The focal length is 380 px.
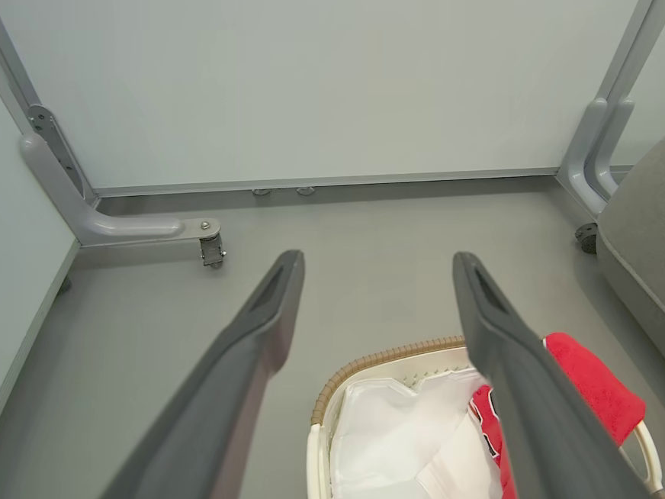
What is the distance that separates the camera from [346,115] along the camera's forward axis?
633 millimetres

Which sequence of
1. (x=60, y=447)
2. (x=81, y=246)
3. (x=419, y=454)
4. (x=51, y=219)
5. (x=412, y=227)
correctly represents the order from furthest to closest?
(x=412, y=227) → (x=81, y=246) → (x=51, y=219) → (x=60, y=447) → (x=419, y=454)

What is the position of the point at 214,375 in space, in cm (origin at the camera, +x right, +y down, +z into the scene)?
(-2.2, 2.3, 7.1)

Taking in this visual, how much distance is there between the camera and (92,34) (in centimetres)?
51.4

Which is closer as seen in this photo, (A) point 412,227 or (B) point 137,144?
(B) point 137,144

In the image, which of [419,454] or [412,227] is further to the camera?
[412,227]

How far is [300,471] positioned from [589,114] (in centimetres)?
78.4

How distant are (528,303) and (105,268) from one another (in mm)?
725

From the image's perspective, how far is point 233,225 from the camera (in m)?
0.74

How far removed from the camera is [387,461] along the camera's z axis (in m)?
0.40

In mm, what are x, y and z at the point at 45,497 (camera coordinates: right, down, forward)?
(-323, 280, 429)

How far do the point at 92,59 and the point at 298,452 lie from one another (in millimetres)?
599

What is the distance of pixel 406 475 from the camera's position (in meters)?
0.39

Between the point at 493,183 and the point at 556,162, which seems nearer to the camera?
the point at 556,162

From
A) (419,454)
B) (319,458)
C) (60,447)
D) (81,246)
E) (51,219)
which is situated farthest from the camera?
(81,246)

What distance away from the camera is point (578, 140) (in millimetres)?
704

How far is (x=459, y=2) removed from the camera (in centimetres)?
52.4

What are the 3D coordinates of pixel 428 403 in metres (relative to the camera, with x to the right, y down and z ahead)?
(0.112, 0.179, 0.425)

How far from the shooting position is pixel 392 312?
595 millimetres

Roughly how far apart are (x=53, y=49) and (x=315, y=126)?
0.38m

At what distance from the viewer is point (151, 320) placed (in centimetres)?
59.1

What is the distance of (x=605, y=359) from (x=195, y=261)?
0.69 meters

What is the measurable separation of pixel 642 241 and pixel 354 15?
0.53m
